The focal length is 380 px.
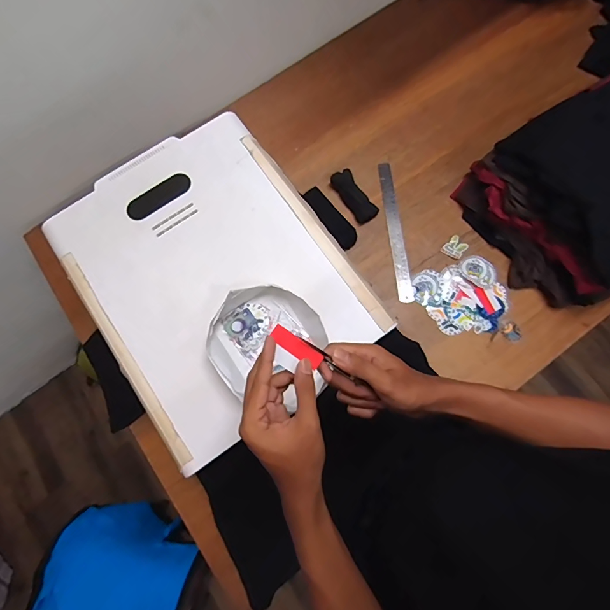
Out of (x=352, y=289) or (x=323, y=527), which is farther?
(x=352, y=289)

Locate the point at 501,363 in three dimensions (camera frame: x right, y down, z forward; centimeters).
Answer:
(38.7, 11.5, 74.1)

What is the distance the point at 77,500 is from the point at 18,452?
1.159ft

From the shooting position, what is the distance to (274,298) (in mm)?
598

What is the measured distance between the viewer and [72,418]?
5.099 feet

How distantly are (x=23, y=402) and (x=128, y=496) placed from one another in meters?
0.630

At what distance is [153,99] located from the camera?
1036mm

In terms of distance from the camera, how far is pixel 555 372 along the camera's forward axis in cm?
144.7

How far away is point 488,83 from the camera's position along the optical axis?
910 millimetres

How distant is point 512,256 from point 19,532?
1.902 meters

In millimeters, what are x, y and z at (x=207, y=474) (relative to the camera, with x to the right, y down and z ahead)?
(-165, 288, 638)

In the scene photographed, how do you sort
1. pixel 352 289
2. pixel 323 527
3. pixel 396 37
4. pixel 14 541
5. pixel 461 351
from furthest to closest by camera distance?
pixel 14 541
pixel 396 37
pixel 461 351
pixel 352 289
pixel 323 527

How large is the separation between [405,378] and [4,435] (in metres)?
1.817

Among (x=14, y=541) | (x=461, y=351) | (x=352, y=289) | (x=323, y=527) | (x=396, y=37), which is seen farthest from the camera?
(x=14, y=541)

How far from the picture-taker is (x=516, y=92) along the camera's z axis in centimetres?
91.1

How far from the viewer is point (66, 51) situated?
94.6 centimetres

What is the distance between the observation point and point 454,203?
817 millimetres

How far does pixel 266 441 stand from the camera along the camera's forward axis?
360 millimetres

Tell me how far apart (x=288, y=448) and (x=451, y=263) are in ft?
1.898

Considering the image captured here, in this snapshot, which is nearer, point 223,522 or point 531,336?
point 223,522

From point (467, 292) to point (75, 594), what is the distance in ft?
3.635

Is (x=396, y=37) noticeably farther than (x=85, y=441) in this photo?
No

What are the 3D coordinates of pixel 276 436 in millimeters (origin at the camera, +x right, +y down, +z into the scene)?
(-27, 127, 362)
